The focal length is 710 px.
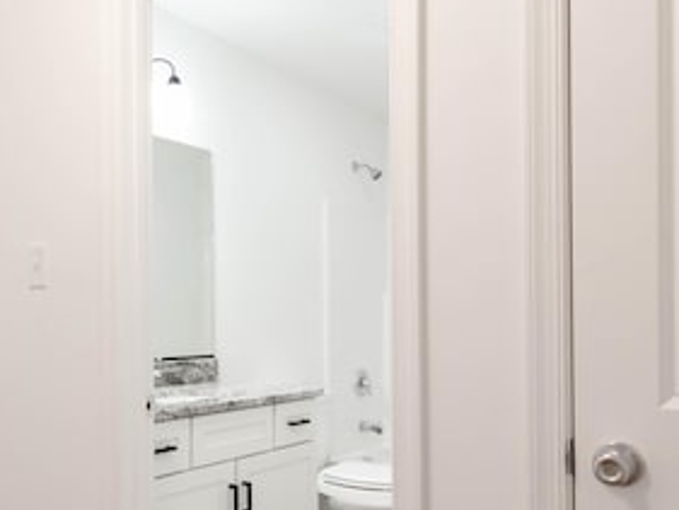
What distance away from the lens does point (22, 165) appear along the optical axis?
1.91 metres

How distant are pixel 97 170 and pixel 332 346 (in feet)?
8.14

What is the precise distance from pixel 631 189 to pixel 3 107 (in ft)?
5.38

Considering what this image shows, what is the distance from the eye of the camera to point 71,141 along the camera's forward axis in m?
1.82

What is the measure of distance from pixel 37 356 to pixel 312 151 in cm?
255

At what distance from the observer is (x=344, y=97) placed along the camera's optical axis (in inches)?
175

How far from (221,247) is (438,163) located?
2057 mm

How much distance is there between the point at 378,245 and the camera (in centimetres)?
480

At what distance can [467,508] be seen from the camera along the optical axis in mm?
1252

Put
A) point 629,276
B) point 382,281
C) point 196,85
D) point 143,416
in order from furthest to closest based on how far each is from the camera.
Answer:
1. point 382,281
2. point 196,85
3. point 143,416
4. point 629,276

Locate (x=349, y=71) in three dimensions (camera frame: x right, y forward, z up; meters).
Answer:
(0.01, 3.98, 0.96)

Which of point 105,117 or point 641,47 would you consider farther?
point 105,117

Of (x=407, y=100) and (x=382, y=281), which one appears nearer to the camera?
(x=407, y=100)

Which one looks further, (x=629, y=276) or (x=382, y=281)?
(x=382, y=281)

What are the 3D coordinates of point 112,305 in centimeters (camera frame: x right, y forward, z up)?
(-57, 169, -13)

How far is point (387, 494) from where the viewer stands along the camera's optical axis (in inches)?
120

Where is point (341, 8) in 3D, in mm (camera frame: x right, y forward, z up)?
(-25, 3195, 1028)

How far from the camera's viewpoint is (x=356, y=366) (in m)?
4.34

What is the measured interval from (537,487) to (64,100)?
1.47 meters

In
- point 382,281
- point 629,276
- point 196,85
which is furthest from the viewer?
point 382,281

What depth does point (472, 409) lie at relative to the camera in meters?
1.27

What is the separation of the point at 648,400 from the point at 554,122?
46cm

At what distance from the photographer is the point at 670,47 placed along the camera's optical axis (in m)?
1.23
